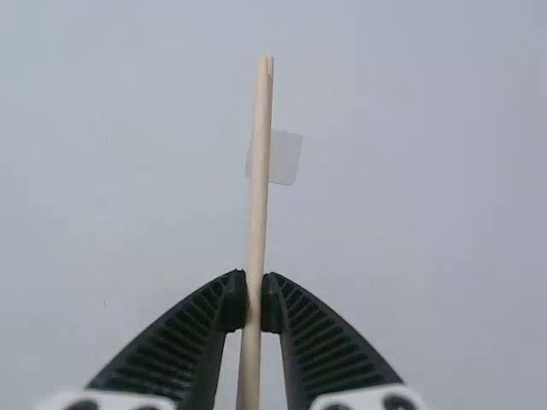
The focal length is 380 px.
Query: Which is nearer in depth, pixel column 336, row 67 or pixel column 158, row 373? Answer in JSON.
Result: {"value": "pixel column 158, row 373"}
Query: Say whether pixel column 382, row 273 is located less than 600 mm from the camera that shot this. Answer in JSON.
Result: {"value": true}
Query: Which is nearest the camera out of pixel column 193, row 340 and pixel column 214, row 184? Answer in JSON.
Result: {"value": "pixel column 193, row 340"}
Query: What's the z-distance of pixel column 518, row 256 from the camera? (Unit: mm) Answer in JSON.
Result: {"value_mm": 420}
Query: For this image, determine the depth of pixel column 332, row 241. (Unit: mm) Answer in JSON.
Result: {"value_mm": 423}
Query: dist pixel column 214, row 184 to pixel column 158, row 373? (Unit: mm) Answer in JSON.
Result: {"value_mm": 352}
